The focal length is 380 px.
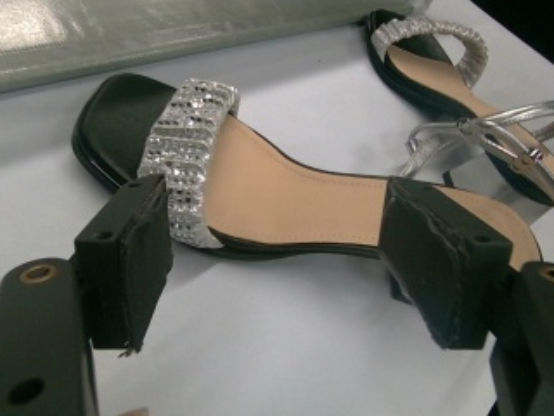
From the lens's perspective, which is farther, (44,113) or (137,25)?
(137,25)

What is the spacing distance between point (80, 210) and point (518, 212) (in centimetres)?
26.0

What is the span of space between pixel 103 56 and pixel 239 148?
109mm

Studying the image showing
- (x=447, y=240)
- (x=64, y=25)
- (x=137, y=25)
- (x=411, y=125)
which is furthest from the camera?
(x=411, y=125)

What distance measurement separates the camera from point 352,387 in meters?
0.18

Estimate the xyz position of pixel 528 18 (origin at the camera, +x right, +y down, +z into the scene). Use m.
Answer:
(0.361, -0.273, 0.562)

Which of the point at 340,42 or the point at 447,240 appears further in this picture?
the point at 340,42

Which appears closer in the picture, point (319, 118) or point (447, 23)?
point (319, 118)

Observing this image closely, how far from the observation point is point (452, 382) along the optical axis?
0.656ft

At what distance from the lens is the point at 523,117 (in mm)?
221

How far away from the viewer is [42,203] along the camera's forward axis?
0.548 ft

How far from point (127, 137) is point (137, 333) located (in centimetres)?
12.8

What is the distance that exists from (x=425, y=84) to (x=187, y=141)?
235mm

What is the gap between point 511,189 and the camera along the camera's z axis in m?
0.24

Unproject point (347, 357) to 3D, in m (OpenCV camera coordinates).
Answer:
(0.034, 0.073, 0.184)

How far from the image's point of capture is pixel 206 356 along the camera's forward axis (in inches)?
6.30

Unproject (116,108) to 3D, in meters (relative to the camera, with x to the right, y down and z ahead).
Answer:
(-0.084, -0.052, 0.189)

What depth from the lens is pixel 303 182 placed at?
19.9 cm

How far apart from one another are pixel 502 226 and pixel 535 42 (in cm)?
51.5

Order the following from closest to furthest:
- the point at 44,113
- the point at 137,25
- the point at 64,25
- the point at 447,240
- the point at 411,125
the point at 447,240 → the point at 44,113 → the point at 64,25 → the point at 137,25 → the point at 411,125

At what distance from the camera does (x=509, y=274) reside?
0.248 ft

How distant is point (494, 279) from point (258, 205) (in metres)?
0.12

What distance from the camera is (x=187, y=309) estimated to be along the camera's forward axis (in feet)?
0.55
